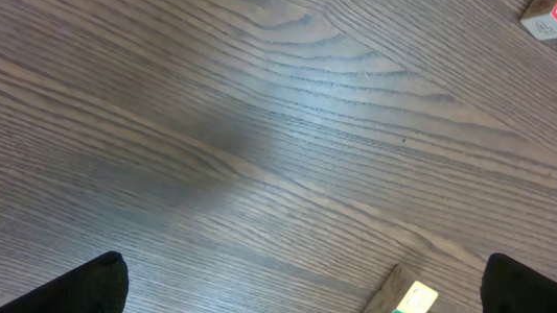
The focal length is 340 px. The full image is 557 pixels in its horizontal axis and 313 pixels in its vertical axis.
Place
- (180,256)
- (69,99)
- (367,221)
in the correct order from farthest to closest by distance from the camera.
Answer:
(367,221)
(180,256)
(69,99)

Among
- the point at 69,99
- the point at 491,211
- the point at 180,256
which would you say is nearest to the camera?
the point at 69,99

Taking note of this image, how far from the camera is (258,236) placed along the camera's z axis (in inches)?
11.19

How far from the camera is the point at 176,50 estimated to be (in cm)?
24.7

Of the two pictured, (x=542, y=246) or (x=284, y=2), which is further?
(x=542, y=246)

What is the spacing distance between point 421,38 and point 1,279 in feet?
1.218

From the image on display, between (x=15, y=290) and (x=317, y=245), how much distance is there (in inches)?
9.09

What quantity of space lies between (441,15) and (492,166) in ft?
0.488

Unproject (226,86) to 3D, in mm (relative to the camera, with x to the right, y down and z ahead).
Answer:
(-39, -53, 257)

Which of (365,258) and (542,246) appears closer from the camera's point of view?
(365,258)

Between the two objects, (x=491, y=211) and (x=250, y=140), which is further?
(x=491, y=211)

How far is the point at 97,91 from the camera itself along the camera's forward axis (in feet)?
0.801

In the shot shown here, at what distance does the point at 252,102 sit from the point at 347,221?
0.131 meters

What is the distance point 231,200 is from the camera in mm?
275

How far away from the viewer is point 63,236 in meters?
0.259

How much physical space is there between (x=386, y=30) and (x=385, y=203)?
0.147m

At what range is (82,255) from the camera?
26.4cm

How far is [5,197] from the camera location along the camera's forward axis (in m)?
0.248

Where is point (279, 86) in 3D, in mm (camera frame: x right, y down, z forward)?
(1, -55, 263)

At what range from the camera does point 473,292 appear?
334 mm

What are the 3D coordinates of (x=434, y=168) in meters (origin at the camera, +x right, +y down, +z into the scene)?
(0.141, 0.011, 0.299)

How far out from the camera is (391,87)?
0.912ft

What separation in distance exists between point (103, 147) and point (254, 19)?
0.472ft
